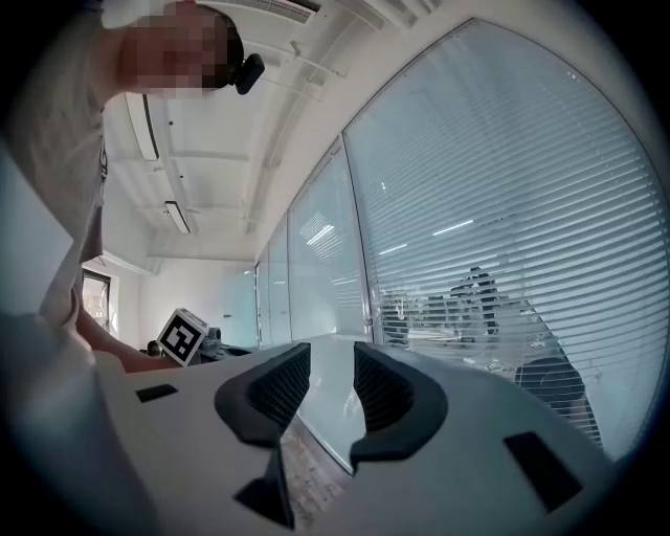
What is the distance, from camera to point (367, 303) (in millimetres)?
684

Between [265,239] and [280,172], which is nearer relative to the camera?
[280,172]

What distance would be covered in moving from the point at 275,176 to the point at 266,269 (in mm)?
1761

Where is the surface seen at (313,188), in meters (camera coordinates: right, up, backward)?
(-0.171, 0.657, -1.282)

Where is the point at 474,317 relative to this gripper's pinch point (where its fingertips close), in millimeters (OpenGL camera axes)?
(421, -102, -251)

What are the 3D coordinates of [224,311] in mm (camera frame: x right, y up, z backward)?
(-2849, -1226, -3567)

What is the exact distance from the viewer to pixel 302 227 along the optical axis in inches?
55.83

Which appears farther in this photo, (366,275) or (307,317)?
(307,317)

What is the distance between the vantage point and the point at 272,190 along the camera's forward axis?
2.732 m

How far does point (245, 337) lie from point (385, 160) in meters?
4.648

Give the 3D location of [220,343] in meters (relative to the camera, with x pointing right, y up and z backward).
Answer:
(-0.193, -0.135, -0.219)

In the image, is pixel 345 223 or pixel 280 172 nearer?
pixel 345 223

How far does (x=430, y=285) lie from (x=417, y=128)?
654 mm

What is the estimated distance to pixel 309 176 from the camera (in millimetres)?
1338

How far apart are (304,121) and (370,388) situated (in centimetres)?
245.2

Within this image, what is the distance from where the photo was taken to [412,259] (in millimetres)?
554

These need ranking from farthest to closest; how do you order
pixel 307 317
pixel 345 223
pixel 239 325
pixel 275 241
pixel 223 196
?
pixel 239 325, pixel 223 196, pixel 275 241, pixel 307 317, pixel 345 223

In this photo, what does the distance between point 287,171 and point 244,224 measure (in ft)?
8.983

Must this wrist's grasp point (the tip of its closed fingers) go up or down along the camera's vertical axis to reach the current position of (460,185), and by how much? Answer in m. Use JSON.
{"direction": "up", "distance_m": 0.308}

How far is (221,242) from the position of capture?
4016 millimetres

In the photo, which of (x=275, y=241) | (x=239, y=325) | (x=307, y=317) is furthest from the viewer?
(x=239, y=325)

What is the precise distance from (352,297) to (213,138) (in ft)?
9.366

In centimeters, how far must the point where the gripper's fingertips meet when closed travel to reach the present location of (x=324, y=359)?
108.2

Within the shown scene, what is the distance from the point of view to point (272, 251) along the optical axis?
241.9 cm

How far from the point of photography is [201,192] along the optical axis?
2508 mm

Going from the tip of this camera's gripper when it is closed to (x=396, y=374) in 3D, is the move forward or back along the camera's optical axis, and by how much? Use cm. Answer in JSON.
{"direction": "back", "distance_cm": 4.1}

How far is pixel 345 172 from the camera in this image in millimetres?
891
